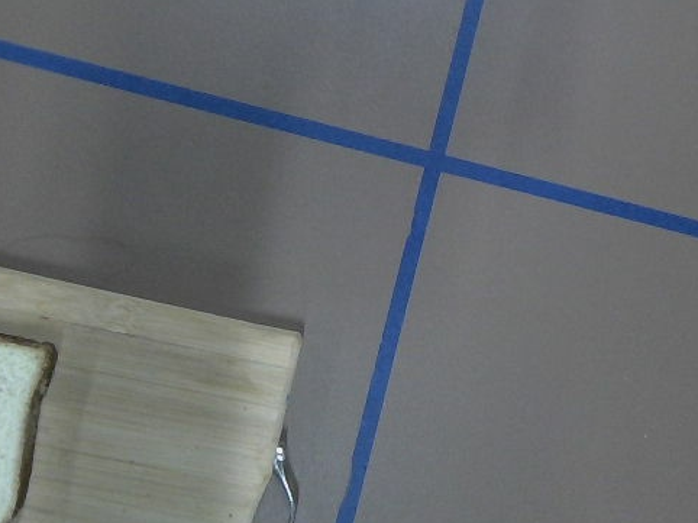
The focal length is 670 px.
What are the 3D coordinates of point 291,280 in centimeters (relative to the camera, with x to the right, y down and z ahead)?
(-3.3, 1.1, 39.3)

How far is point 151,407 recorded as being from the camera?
375 millimetres

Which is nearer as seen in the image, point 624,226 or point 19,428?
point 19,428

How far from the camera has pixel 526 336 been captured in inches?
15.70

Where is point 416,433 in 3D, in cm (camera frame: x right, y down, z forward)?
(4.0, 10.1, 39.9)

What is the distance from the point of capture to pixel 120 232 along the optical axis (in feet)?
1.27

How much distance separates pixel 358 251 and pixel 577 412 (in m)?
0.16

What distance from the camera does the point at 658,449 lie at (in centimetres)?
40.4

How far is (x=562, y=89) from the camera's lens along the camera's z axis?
39.2 centimetres

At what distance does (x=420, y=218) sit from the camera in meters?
0.39

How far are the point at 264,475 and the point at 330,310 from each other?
98 millimetres

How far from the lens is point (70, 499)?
1.236 ft

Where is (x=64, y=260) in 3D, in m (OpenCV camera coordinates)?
(-0.161, -0.001, 0.388)

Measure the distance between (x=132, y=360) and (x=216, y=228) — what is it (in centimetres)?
8.5

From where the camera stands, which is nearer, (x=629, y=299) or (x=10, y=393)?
(x=10, y=393)

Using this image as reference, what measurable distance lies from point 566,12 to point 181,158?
0.801ft

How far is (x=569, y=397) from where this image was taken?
1.316 feet

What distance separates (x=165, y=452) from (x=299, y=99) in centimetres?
21.1

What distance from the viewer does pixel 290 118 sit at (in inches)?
15.28

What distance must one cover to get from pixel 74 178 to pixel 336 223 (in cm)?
15.1
